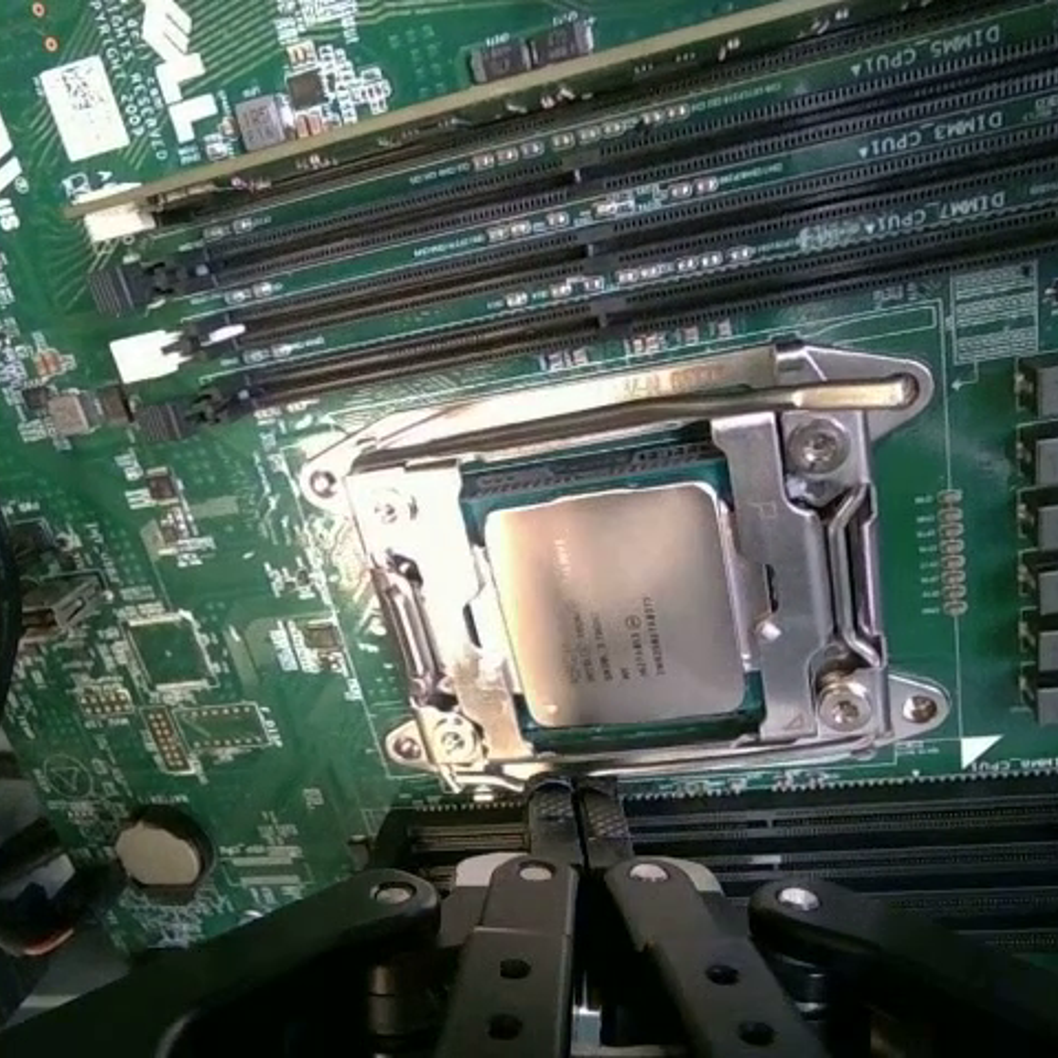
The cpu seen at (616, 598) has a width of 39 mm.
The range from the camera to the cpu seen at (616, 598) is 144 mm.
